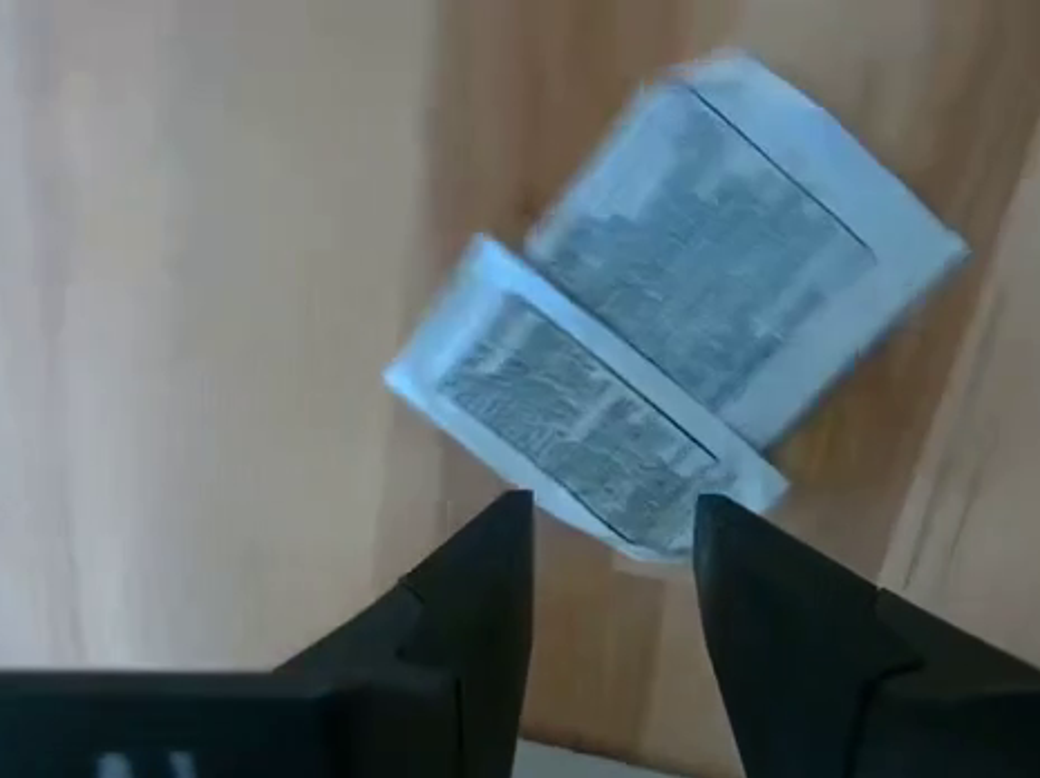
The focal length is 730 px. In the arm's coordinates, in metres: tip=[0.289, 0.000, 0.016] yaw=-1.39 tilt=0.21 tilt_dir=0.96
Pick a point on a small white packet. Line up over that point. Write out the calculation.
Small white packet: pixel (517, 372)
Where the gripper would land: (632, 502)
Gap right in the picture ≈ -0.019 m
Gap up in the picture ≈ 0.022 m
Picture right, in the arm's axes = (cos(yaw), sin(yaw)) = (cos(-1.39), sin(-1.39)) = (0.180, -0.984)
Picture up, in the arm's axes = (-sin(yaw), cos(yaw)) = (0.984, 0.180)
Move = gap right · picture right + gap up · picture up = -0.019 · (0.180, -0.984) + 0.022 · (0.984, 0.180) = (0.018, 0.023) m
Goal = tip + move = (0.289, 0.000) + (0.018, 0.023) = (0.307, 0.023) m
Distance to move = √(0.018² + 0.023²) = 0.029 m
Lined up already (within 0.02 m)? 0.029 ≥ 0.02, so no
